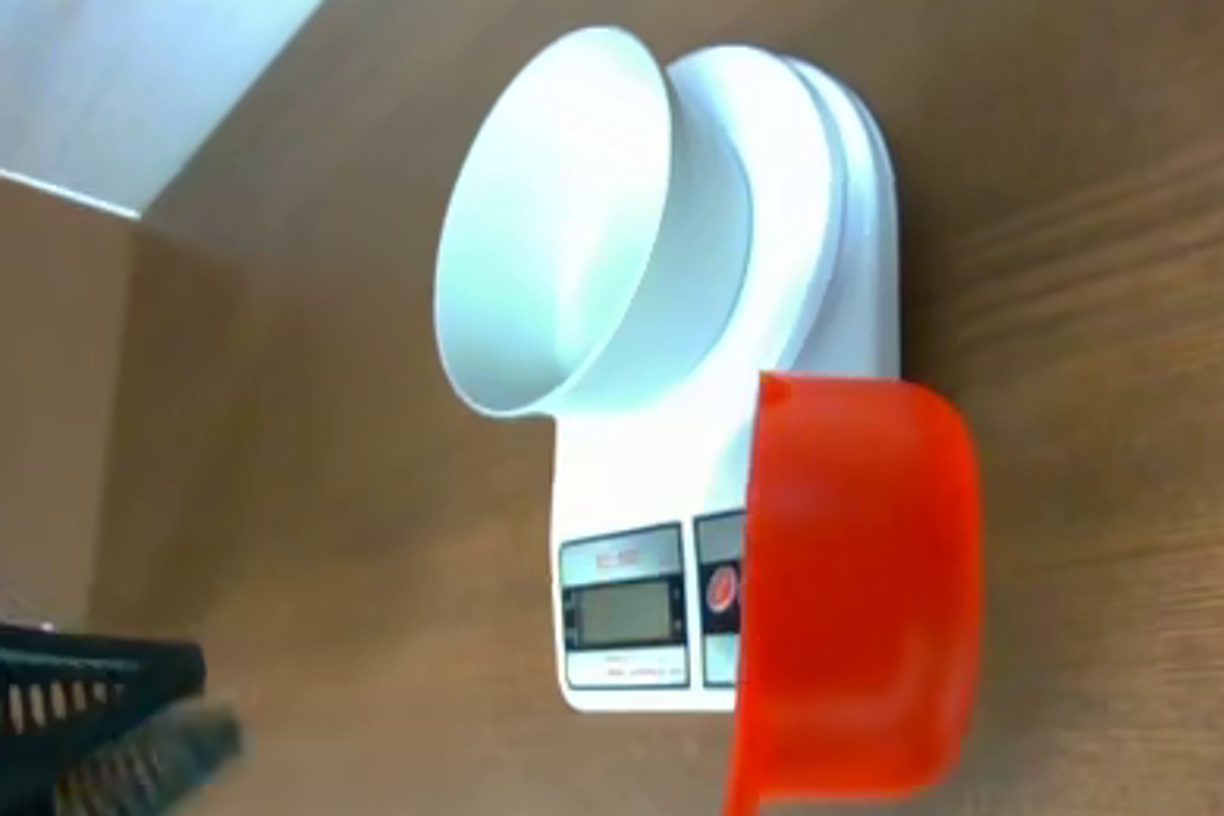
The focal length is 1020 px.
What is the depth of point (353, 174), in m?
0.637
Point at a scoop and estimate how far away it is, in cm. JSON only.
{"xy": [855, 594], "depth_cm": 10.9}
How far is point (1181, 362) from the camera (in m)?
0.253
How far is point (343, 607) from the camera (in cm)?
55.6
